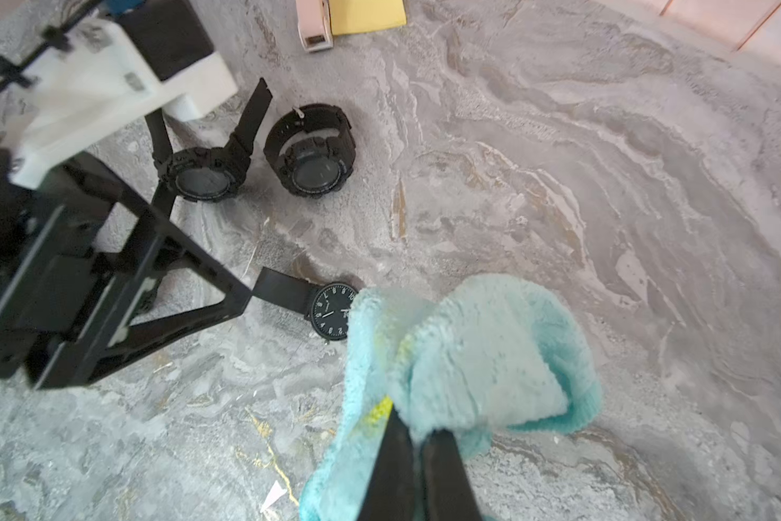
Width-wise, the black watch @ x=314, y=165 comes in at 2.5 inches.
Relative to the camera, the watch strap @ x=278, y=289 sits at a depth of 10.1 inches.
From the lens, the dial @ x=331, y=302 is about 10.6 inches away.
